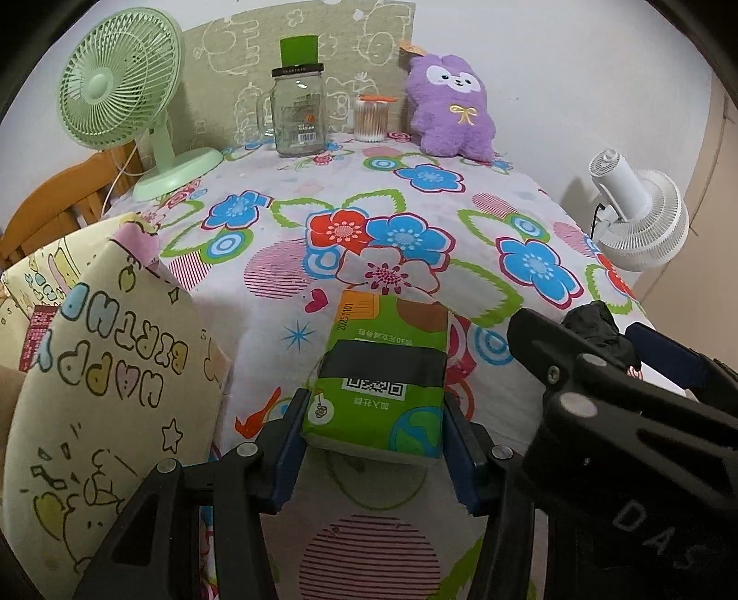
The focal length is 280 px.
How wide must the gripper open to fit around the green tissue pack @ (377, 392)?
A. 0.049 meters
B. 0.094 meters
A
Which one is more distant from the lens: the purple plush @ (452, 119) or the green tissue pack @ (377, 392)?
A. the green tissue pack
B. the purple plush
B
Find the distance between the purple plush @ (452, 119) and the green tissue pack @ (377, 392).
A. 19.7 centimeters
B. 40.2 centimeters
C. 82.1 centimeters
B
